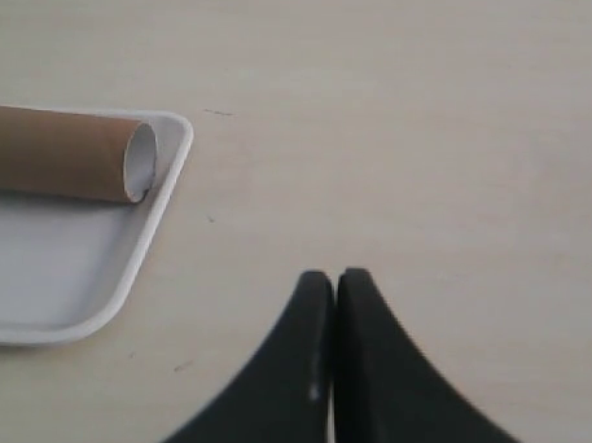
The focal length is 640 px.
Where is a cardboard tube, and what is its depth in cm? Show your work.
Position in the image: (78, 156)
Opposite edges: (35, 192), (44, 111)
Span in pixels = sqrt((44 - 35)^2 + (192 - 111)^2) = 81 px
True span: about 4.9 cm
Distance = focal length * true span / span in pixels = 640 * 4.9 / 81 = 38.7 cm
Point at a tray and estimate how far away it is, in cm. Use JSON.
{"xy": [29, 270], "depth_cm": 35.3}
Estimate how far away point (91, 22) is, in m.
0.606
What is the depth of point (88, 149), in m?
0.369
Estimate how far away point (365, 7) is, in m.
0.636
